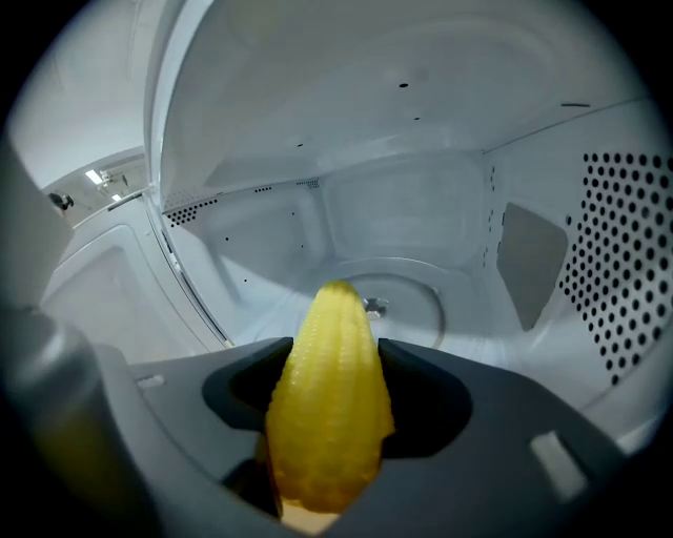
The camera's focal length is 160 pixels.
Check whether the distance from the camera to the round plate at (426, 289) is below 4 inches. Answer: no
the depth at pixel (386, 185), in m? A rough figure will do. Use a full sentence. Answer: Pixel (386, 185) sits 0.24 meters from the camera.
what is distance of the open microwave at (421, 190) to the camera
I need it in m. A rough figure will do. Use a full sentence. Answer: The open microwave at (421, 190) has a depth from the camera of 0.22 meters.
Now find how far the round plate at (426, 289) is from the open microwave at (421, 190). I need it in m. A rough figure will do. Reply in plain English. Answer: Straight-line distance, the open microwave at (421, 190) to the round plate at (426, 289): 0.15 meters.
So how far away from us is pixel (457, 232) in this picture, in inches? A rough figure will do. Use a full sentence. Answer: In camera coordinates, pixel (457, 232) has a depth of 8 inches.
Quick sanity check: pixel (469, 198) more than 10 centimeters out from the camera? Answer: yes
